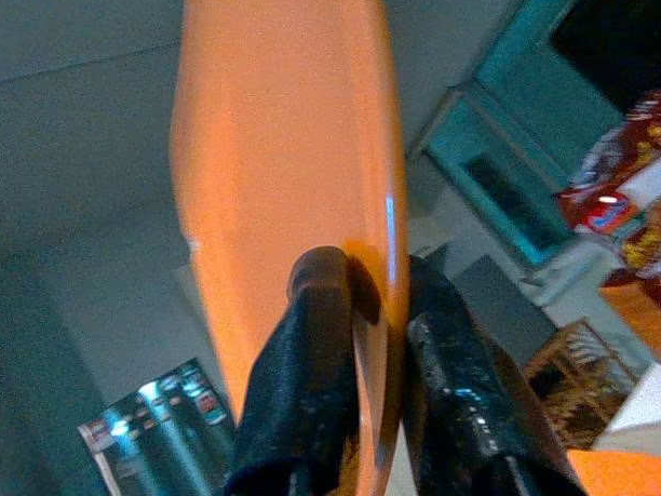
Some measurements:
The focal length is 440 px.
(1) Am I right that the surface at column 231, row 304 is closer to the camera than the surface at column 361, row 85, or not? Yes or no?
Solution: No
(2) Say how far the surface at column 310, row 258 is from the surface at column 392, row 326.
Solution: Approximately 2.2 cm
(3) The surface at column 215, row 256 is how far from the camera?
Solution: Approximately 21.8 cm
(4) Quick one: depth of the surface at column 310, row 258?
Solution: Approximately 8.4 cm
